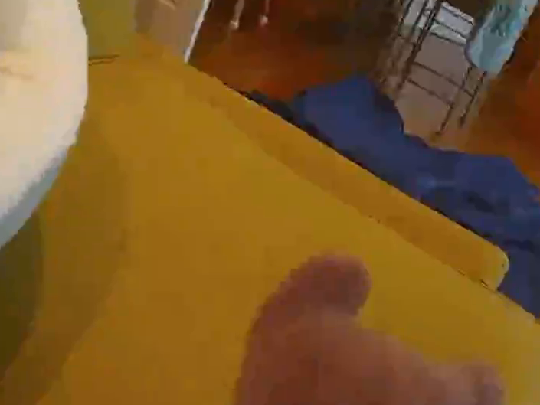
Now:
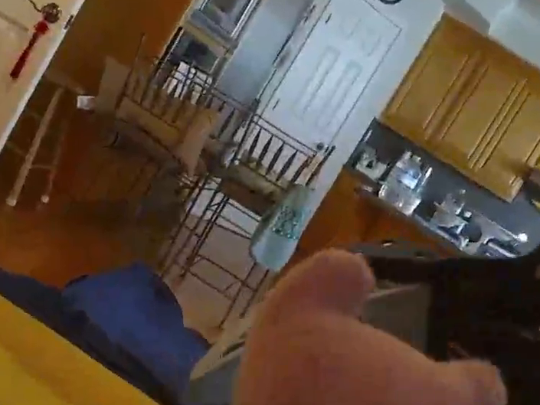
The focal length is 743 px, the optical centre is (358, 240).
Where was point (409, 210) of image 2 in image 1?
out of view
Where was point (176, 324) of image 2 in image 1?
[397, 132]
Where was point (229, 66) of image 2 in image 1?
out of view
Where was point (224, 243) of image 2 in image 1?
[438, 50]
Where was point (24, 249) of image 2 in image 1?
[251, 69]
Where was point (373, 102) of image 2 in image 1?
out of view
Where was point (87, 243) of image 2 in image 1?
[307, 60]
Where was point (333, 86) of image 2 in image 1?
out of view
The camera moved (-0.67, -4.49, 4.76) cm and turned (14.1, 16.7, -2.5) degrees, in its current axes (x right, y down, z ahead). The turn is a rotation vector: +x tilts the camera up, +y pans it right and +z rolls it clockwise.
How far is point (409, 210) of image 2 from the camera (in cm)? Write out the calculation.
In image 1: out of view, so can't triangulate
Estimated depth ≈ 439.0 cm
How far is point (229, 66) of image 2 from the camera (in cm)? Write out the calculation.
In image 1: out of view, so can't triangulate
Estimated depth ≈ 447.4 cm
